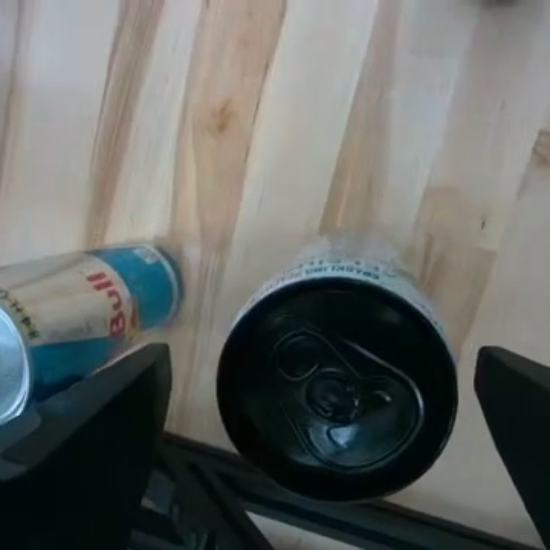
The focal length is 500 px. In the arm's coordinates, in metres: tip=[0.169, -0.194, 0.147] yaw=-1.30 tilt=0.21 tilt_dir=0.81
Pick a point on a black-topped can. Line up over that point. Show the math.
Black-topped can: pixel (338, 390)
Where the gripper would land: (325, 363)
Error right in the picture ≈ 0.003 m
Error up in the picture ≈ -0.006 m
Picture right, in the arm's axes = (cos(yaw), sin(yaw)) = (cos(-1.30), sin(-1.30)) = (0.267, -0.964)
Picture up, in the arm's axes = (-sin(yaw), cos(yaw)) = (0.964, 0.267)
Move = error right × picture right + error up × picture up = 0.003 × (0.267, -0.964) + (-0.006) × (0.964, 0.267) = (-0.005, -0.004) m
Target = tip + move = (0.169, -0.194) + (-0.005, -0.004) = (0.164, -0.198) m
Distance to move = √((-0.005)² + (-0.004)²) = 0.006 m
Already lined up (within 0.02 m)? 0.006 < 0.02, so yes
